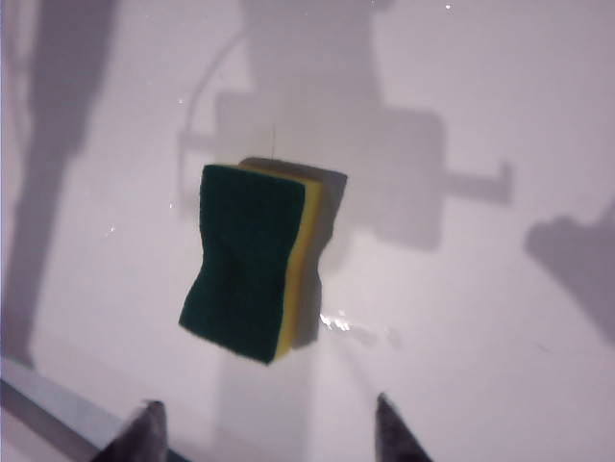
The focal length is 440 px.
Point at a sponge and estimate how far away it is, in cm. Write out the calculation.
Position in the image: (259, 214)
Edges: (203, 254), (301, 273)
Size in pixels = √((301 - 203)² + (273 - 254)²) = 100 px
Real size ≈ 5.6 cm
Distance = focal length · real size / size in pixels = 440 · 5.6 / 100 = 24.6 cm
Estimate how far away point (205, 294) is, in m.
0.245
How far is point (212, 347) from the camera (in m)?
0.284
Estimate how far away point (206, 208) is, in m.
0.241
